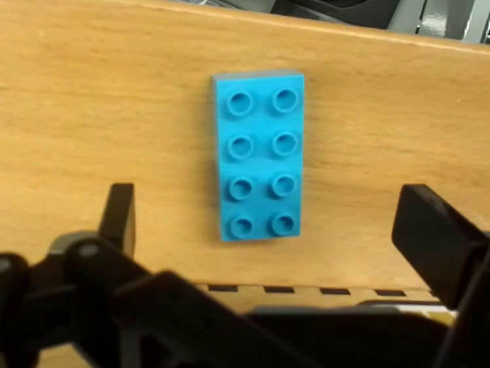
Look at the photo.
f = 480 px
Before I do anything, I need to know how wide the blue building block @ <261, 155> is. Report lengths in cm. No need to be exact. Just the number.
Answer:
4
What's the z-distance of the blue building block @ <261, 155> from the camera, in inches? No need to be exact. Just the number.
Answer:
8
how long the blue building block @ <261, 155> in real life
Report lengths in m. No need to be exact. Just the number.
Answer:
0.08
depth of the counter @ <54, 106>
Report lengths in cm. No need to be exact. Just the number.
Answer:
22
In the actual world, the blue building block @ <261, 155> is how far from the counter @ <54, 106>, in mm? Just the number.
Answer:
95
